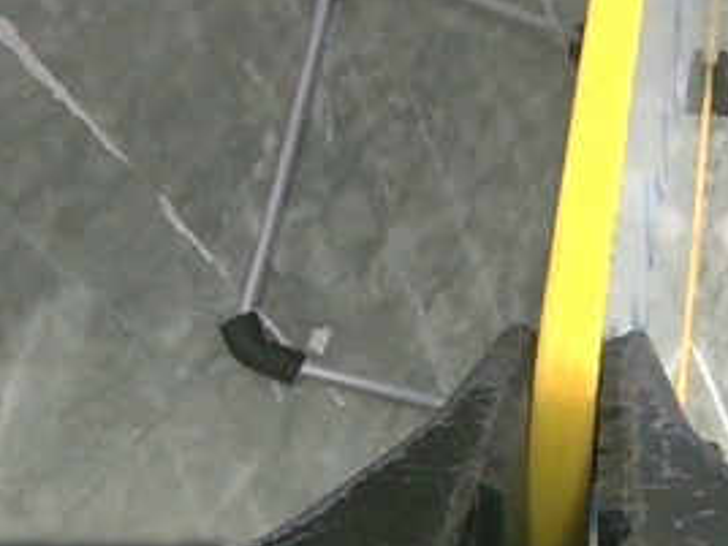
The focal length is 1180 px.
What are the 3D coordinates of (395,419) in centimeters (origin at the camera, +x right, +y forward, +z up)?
(1.1, 37.4, -4.5)

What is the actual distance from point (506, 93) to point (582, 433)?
1.100 ft

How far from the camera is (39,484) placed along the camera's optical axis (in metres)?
0.33

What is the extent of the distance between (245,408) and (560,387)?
0.24 meters

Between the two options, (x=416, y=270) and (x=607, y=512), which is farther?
(x=416, y=270)

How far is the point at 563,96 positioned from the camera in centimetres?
44.0

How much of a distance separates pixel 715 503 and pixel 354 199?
308mm

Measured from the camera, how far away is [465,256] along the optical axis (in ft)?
1.32

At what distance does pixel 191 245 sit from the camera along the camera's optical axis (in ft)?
1.19

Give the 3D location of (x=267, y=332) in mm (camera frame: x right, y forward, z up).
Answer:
(-26, 364, -17)

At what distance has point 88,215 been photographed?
355 mm

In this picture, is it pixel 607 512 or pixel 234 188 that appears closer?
pixel 607 512

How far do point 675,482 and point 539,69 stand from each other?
362mm

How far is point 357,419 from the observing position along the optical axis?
36.8cm

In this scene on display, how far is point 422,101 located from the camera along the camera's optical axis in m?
0.41

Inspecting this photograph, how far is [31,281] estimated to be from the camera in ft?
1.12

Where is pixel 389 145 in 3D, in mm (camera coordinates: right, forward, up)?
(10, 402, 43)

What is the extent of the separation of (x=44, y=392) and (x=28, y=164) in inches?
2.55

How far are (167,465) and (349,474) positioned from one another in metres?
0.05

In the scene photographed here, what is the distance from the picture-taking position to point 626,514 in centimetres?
8.5
